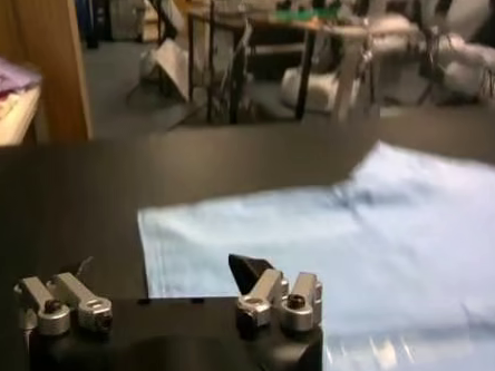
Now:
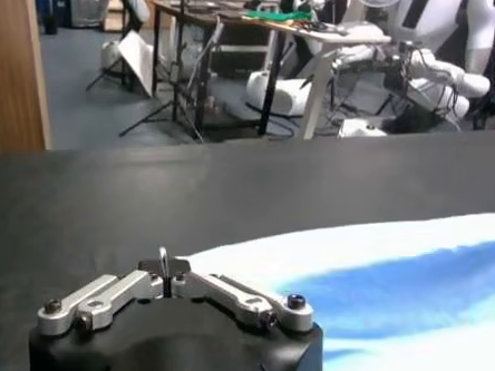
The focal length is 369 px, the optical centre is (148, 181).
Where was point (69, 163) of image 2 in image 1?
[105, 145]
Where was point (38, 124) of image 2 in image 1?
[82, 124]
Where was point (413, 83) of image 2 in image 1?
[446, 69]
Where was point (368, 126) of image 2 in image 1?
[402, 112]
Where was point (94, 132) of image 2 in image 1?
[134, 135]
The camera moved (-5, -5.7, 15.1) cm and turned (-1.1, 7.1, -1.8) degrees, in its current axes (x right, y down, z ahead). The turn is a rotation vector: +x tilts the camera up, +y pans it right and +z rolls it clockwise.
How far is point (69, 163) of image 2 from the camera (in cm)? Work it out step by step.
Match in image 1: (105, 145)
Lens distortion: small
Corrected for the turn = (105, 145) rotated by (1.1, -7.1, 1.8) degrees = (59, 135)
Parallax in y = 135 - 163 = -28 px
Pixels from centre = 135 - 181 = -46 px
Depth = (focal length · move down - pixels from centre · move ahead) / parallax = (369 · (-5.7) - (-46) · 15.1) / (-28) = (-2103.3 - (-694.6)) / (-28) = -1408.7 / (-28) = 50.3 cm
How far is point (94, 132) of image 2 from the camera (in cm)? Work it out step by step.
Match in image 1: (134, 135)
Lens distortion: small
Corrected for the turn = (134, 135) rotated by (1.1, -7.1, 1.8) degrees = (89, 126)
Parallax in y = 126 - 132 = -6 px, too small to triangulate
Depth ≈ 240.3 cm
